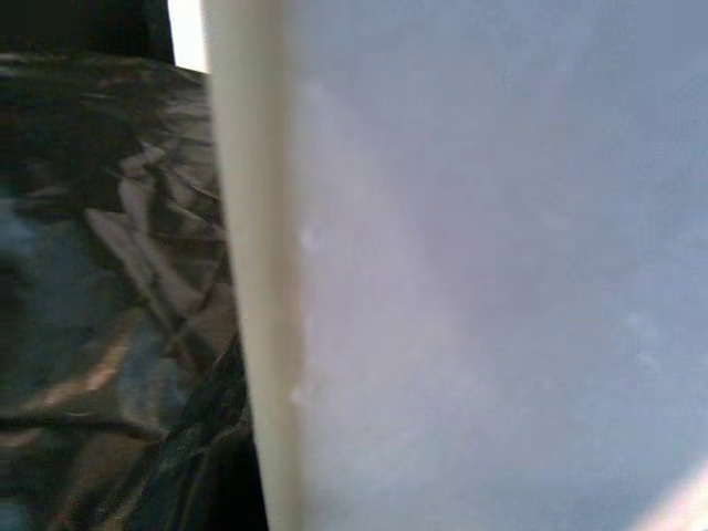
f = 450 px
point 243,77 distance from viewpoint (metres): 0.066
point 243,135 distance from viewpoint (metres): 0.068
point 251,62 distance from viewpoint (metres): 0.064
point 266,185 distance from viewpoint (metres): 0.067
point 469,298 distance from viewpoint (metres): 0.062
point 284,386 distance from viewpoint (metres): 0.071
